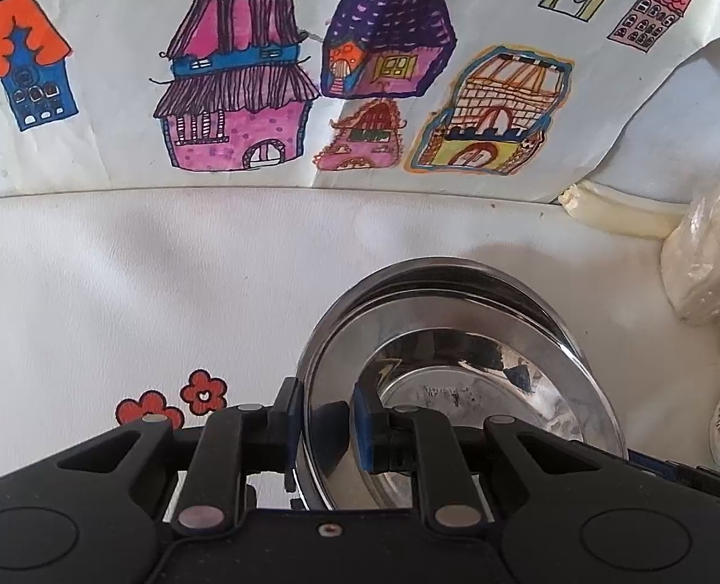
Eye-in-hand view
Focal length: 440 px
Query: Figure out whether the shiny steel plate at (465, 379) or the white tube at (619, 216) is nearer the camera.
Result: The shiny steel plate
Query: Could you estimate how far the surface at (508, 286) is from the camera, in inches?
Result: Around 8.1 in
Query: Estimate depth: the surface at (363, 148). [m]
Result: Around 0.235 m
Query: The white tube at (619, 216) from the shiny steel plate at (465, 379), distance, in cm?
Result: Around 21.7 cm
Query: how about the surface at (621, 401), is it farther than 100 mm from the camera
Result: Yep
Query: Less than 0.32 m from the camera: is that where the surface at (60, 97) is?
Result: Yep
